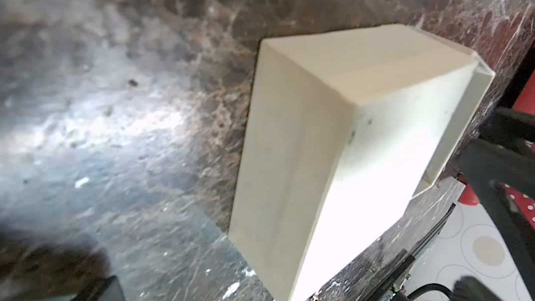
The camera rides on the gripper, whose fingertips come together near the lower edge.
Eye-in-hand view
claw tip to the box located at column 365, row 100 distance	2.3 inches
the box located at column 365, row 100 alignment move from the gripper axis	right: 0.8 inches; up: 2.1 inches
